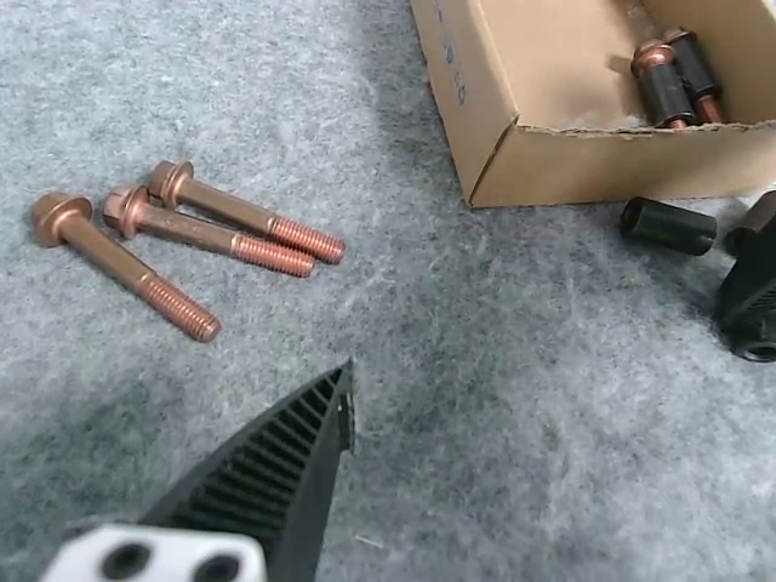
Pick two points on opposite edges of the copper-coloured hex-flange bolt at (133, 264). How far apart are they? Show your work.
Actual span ~ 6.9 cm
Edges: (35, 204), (205, 309)
Span in pixels = sqrt((205 - 35)**2 + (309 - 204)**2) = 200 px
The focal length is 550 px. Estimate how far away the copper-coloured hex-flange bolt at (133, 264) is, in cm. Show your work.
Distance = focal length * actual span / span in pixels = 550 * 6.9 / 200 = 19.0 cm
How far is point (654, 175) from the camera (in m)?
0.23
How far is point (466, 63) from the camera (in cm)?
22.0
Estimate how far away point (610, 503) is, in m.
0.18
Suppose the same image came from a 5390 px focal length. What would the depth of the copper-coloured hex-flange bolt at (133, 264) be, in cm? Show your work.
Distance = focal length * actual span / span in pixels = 5390 * 6.9 / 200 = 186.0 cm
